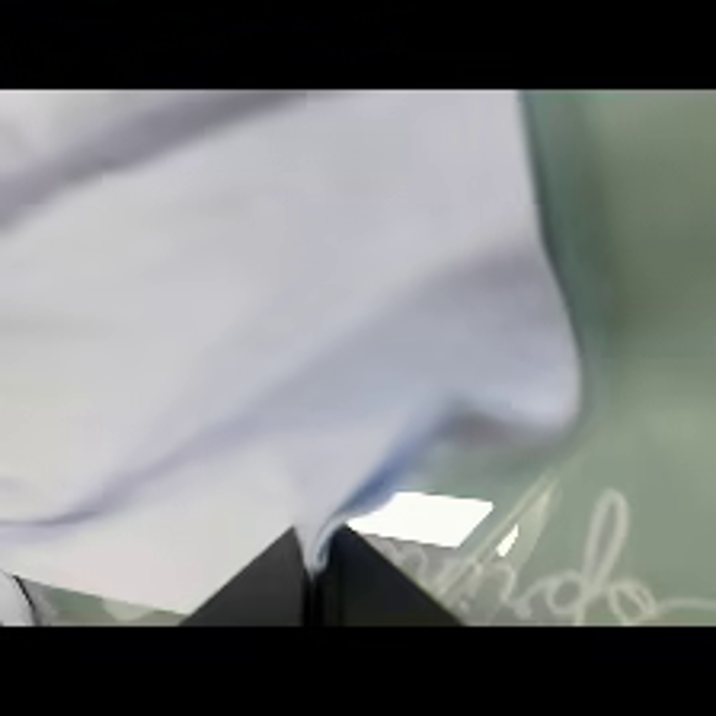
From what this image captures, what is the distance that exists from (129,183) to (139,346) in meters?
0.062

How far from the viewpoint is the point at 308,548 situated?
0.586 feet

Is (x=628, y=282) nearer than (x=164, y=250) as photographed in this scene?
Yes

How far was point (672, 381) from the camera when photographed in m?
0.161

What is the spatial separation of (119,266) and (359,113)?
0.119m

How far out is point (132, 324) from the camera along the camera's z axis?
272 mm

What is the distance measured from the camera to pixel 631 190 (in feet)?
0.485

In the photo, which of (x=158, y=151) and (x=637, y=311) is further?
(x=158, y=151)

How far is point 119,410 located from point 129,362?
2.5cm

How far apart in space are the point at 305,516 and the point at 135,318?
0.314ft

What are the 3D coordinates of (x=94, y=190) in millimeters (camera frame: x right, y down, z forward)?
(-75, -72, 253)

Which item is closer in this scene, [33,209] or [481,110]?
[481,110]

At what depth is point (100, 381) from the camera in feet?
0.974

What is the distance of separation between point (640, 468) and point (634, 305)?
0.138ft

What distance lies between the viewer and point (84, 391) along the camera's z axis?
0.998 ft

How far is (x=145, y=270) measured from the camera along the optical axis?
0.255m

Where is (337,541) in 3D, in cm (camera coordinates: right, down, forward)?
(0.6, 3.5, 17.7)

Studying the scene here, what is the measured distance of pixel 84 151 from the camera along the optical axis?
24.6 cm

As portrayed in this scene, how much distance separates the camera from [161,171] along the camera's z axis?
22.9 centimetres

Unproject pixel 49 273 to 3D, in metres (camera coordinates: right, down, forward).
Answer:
(-0.102, -0.049, 0.286)
